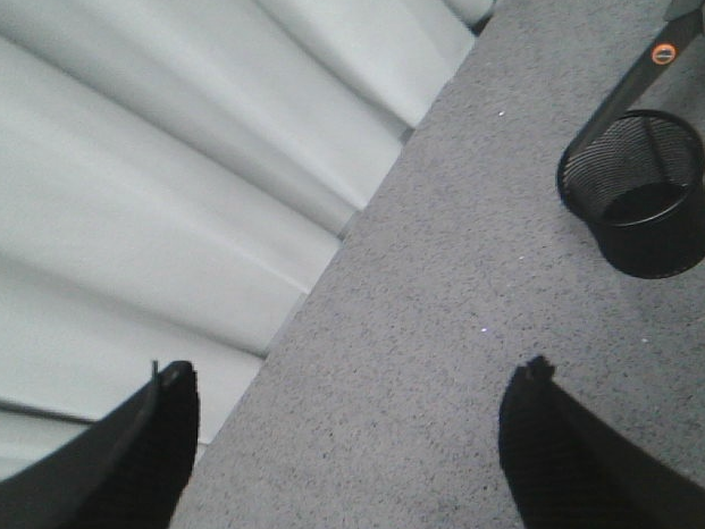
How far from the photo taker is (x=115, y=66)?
1.388 ft

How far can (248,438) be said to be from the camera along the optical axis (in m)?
0.587

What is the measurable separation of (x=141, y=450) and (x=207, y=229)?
41.9cm

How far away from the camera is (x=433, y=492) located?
1.493ft

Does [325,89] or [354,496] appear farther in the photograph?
[325,89]

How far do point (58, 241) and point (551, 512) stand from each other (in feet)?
1.459

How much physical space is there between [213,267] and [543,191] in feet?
1.027

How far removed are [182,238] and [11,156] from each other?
14.4 cm

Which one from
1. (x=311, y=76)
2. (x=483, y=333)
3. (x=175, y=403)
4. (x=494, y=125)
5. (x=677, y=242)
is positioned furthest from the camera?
(x=494, y=125)

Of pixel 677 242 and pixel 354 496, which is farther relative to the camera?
pixel 354 496

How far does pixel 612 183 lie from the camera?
0.412 metres

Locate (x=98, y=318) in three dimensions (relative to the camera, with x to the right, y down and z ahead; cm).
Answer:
(-21.8, 4.6, 48.4)

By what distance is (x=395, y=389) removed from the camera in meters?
0.511

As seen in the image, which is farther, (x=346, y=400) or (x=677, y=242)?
(x=346, y=400)

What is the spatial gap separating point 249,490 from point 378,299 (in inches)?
8.85

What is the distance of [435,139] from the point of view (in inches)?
24.03

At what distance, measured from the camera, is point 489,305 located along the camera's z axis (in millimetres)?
493

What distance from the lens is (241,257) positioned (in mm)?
531

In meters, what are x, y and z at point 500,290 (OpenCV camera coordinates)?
(0.130, 0.022, 0.494)

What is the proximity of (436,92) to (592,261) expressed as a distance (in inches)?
10.75

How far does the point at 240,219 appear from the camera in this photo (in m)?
0.515

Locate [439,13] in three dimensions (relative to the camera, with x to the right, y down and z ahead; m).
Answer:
(0.091, -0.262, 0.578)

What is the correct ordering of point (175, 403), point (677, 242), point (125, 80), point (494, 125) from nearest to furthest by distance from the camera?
point (175, 403) < point (677, 242) < point (125, 80) < point (494, 125)
